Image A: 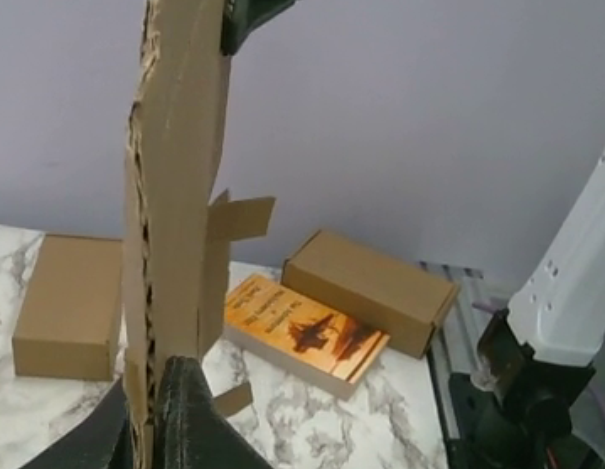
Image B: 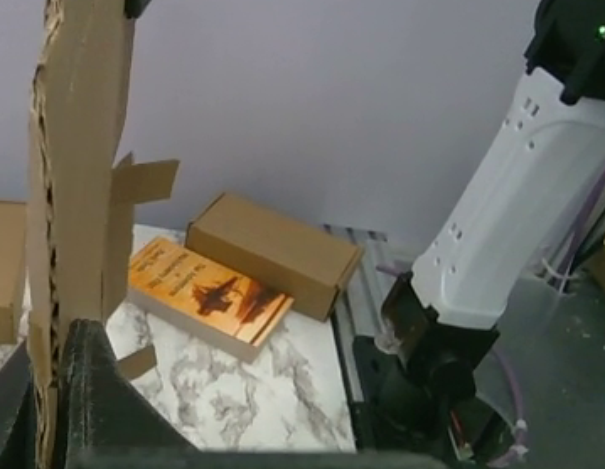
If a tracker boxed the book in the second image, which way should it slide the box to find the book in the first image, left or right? right
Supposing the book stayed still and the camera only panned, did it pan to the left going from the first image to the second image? no
